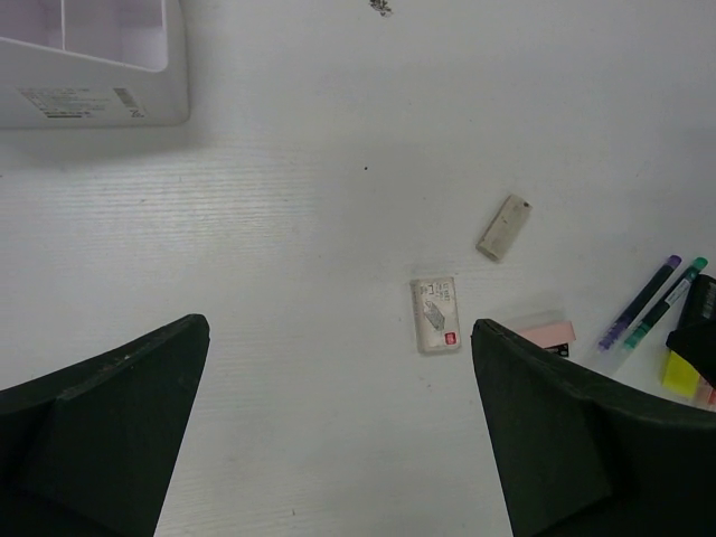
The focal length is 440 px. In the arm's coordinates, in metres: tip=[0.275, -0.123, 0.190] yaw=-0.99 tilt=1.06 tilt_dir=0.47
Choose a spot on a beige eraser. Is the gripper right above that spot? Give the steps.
Beige eraser: at (503, 227)
Going straight down, the gripper lands at: (300, 338)
Error right in the picture ≈ 0.155 m
Error up in the picture ≈ 0.087 m
Picture right, in the arm's axes = (cos(yaw), sin(yaw)) = (cos(-0.99), sin(-0.99)) = (0.549, -0.836)
Picture up, in the arm's axes = (-sin(yaw), cos(yaw)) = (0.836, 0.549)
Move = error right × picture right + error up × picture up = 0.155 × (0.549, -0.836) + 0.087 × (0.836, 0.549) = (0.158, -0.082) m
Target = tip + move = (0.275, -0.123) + (0.158, -0.082) = (0.433, -0.205) m
Distance to move = √(0.158² + (-0.082)²) = 0.178 m
Lined up (within 0.02 m)? 0.178 ≥ 0.02, so no
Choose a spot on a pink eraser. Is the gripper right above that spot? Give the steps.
Pink eraser: at (545, 332)
Going straight down, the gripper lands at: (300, 338)
Error right in the picture ≈ 0.180 m
Error up in the picture ≈ 0.005 m
Picture right, in the arm's axes = (cos(yaw), sin(yaw)) = (cos(-0.99), sin(-0.99)) = (0.549, -0.836)
Picture up, in the arm's axes = (-sin(yaw), cos(yaw)) = (0.836, 0.549)
Move = error right × picture right + error up × picture up = 0.180 × (0.549, -0.836) + 0.005 × (0.836, 0.549) = (0.103, -0.148) m
Target = tip + move = (0.275, -0.123) + (0.103, -0.148) = (0.378, -0.271) m
Distance to move = √(0.103² + (-0.148)²) = 0.180 m
Lined up (within 0.02 m)? 0.180 ≥ 0.02, so no
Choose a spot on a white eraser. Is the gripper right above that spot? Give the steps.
White eraser: at (437, 316)
Going straight down, the gripper lands at: (300, 338)
Error right in the picture ≈ 0.099 m
Error up in the picture ≈ 0.016 m
Picture right, in the arm's axes = (cos(yaw), sin(yaw)) = (cos(-0.99), sin(-0.99)) = (0.549, -0.836)
Picture up, in the arm's axes = (-sin(yaw), cos(yaw)) = (0.836, 0.549)
Move = error right × picture right + error up × picture up = 0.099 × (0.549, -0.836) + 0.016 × (0.836, 0.549) = (0.068, -0.074) m
Target = tip + move = (0.275, -0.123) + (0.068, -0.074) = (0.343, -0.197) m
Distance to move = √(0.068² + (-0.074)²) = 0.100 m
Lined up (within 0.02 m)? 0.100 ≥ 0.02, so no
